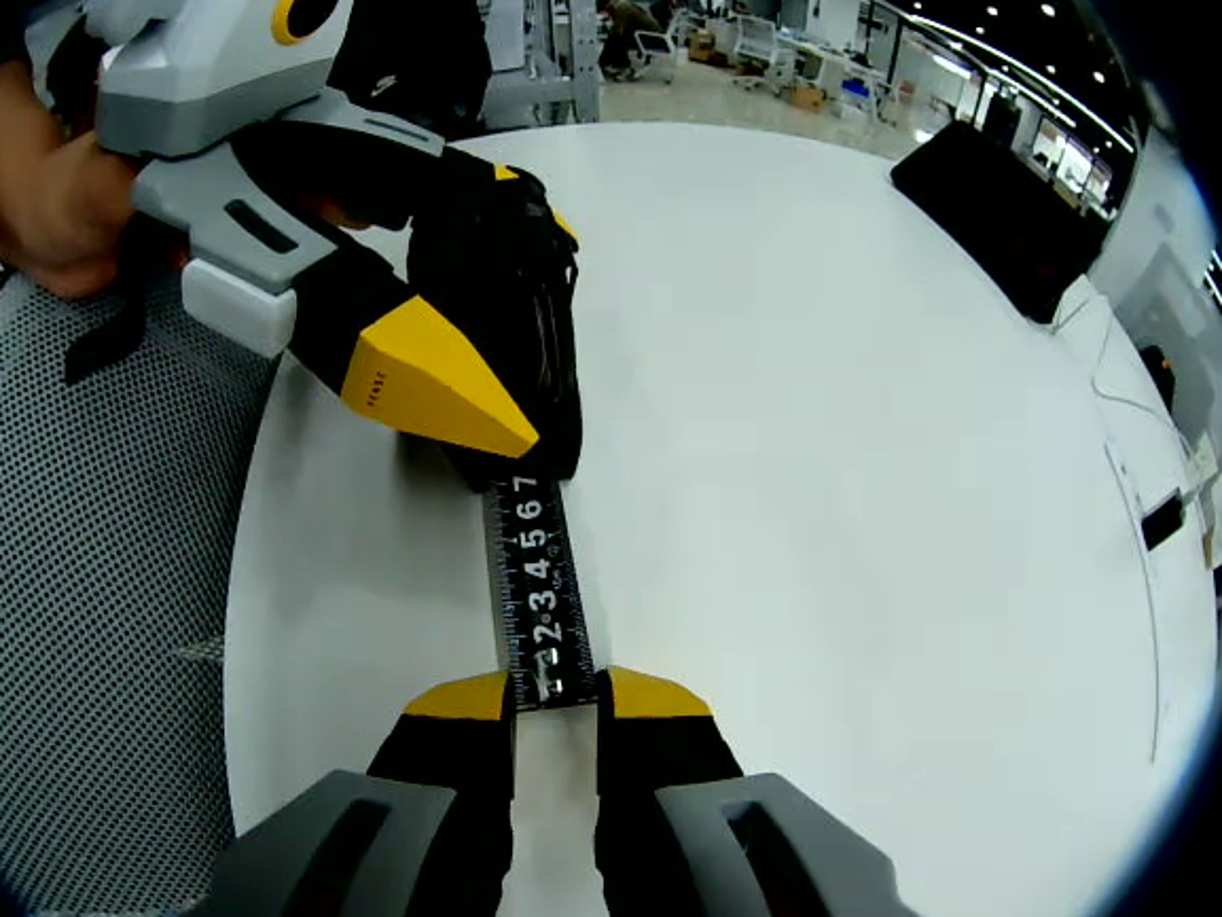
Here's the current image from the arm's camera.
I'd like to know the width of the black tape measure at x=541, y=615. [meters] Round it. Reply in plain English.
Measured across, the black tape measure at x=541, y=615 comes to 0.02 meters.
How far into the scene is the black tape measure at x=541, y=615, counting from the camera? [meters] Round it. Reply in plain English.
By my estimate, the black tape measure at x=541, y=615 is 0.11 meters from the camera.
